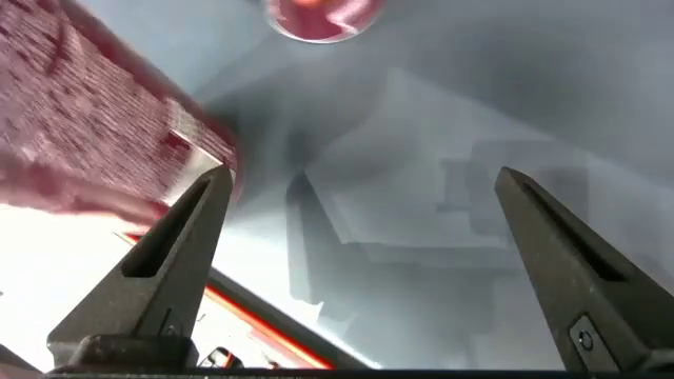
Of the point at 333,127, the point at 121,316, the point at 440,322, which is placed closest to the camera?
the point at 121,316

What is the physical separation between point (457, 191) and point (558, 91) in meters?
0.072

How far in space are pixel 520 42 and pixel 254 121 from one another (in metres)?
0.142

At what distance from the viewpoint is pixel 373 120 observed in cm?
16.9

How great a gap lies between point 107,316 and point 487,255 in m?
0.140

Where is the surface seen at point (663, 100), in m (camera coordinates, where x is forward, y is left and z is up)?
(0.160, -0.155, 0.042)

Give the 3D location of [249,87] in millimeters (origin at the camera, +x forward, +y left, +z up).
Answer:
(180, 45, 53)

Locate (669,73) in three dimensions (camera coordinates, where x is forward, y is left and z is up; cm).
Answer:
(16.3, -16.0, 5.6)

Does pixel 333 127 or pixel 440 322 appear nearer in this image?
pixel 440 322

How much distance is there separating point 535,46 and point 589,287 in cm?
14.1

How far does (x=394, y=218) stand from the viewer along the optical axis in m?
0.158

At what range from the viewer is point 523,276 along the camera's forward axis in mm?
149

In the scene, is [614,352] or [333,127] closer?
[614,352]

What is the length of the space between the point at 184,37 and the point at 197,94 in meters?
0.043

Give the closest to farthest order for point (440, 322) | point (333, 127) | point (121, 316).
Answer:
1. point (121, 316)
2. point (440, 322)
3. point (333, 127)

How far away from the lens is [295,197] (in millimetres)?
164

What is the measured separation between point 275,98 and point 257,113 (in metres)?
0.012

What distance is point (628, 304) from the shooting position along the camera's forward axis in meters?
0.070

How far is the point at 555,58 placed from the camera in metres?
0.169

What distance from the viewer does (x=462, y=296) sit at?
0.149m

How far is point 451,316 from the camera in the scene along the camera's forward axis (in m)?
0.147

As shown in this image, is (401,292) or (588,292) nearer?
(588,292)

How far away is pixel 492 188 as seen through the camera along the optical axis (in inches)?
6.21
